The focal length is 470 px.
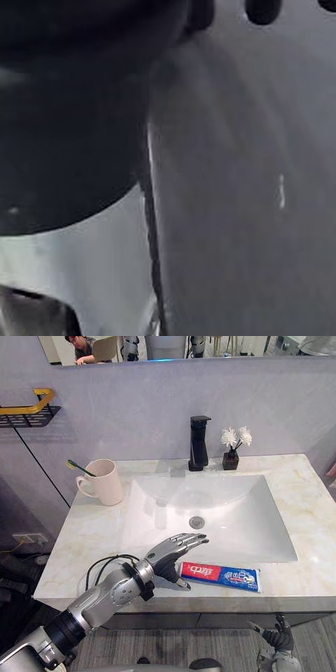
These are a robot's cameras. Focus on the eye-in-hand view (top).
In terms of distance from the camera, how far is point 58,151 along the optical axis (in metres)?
0.058

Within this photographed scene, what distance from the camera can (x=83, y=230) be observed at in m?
0.065

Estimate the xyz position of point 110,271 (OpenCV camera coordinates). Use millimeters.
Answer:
(-8, 15, 72)

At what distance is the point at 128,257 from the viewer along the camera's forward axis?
0.074 m

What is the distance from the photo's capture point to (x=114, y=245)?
70mm

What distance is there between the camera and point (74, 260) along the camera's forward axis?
0.068 m

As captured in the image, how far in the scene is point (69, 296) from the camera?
0.070m

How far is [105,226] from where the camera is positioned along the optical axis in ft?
0.219

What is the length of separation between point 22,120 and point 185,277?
10.1 cm

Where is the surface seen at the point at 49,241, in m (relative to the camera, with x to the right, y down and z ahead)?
(-0.015, 0.009, 0.064)

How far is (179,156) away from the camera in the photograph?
0.161m

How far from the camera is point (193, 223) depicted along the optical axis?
0.508 feet

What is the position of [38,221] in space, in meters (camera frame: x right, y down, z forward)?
(-0.017, 0.007, 0.065)
